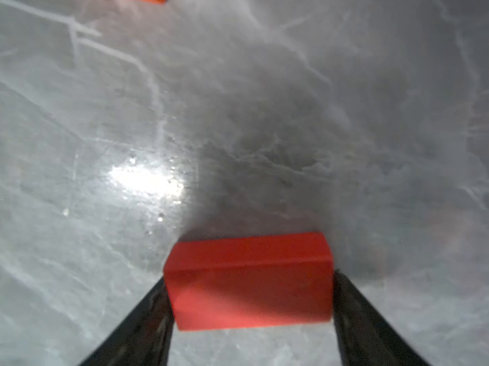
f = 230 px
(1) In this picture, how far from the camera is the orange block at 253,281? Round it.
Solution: ~8 cm
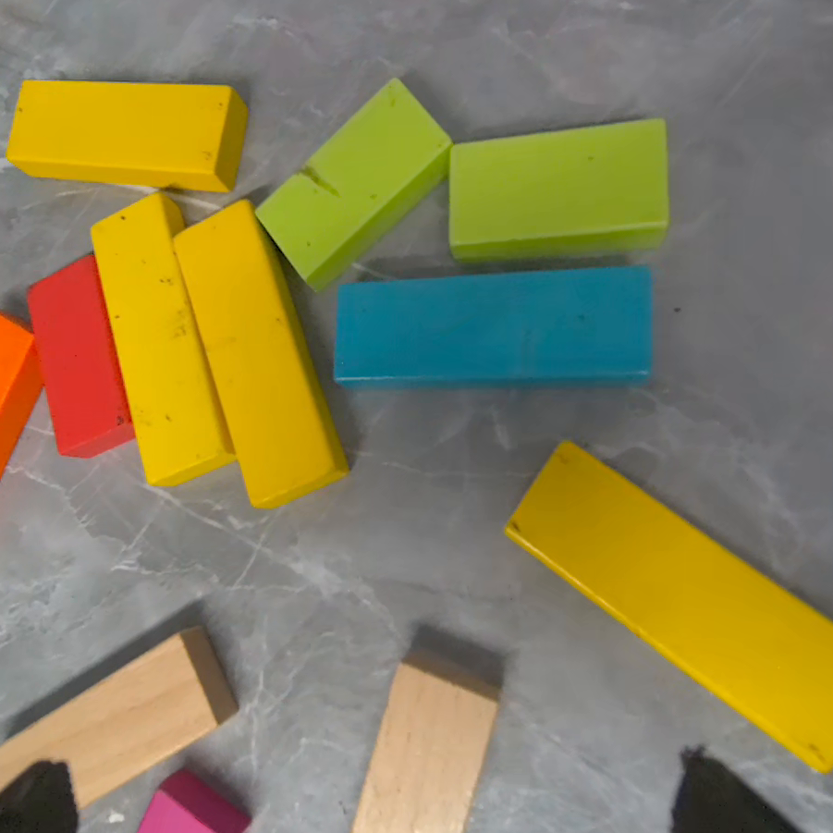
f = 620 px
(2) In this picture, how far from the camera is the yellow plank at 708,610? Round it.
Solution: ~16 cm
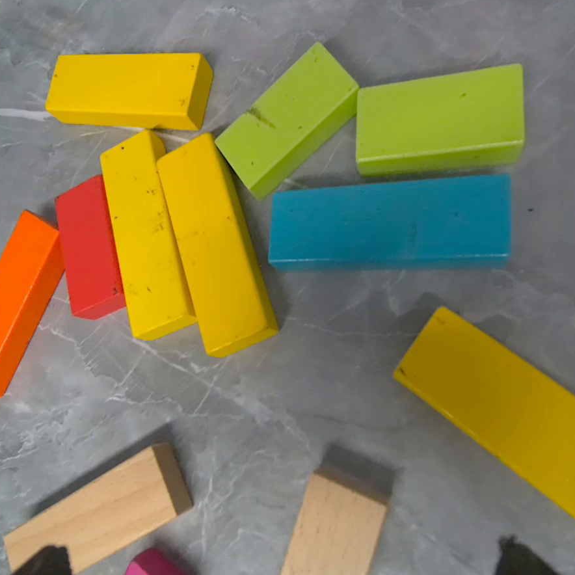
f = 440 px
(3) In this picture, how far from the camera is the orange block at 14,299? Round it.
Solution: ~22 cm
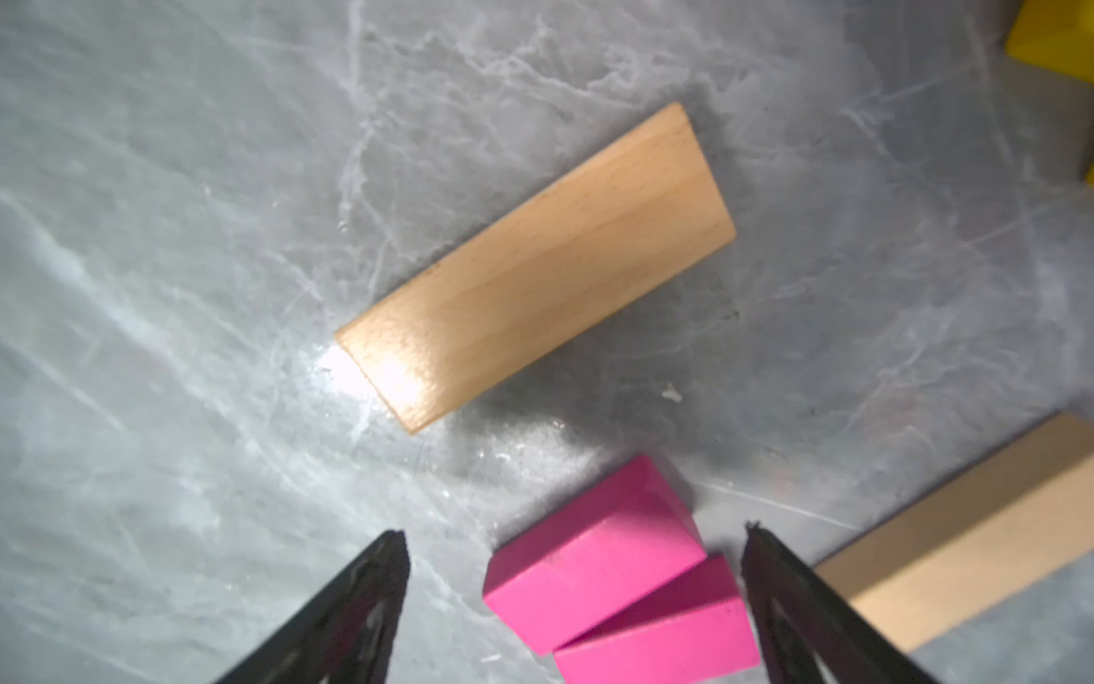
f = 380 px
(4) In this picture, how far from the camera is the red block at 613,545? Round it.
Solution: ~11 cm
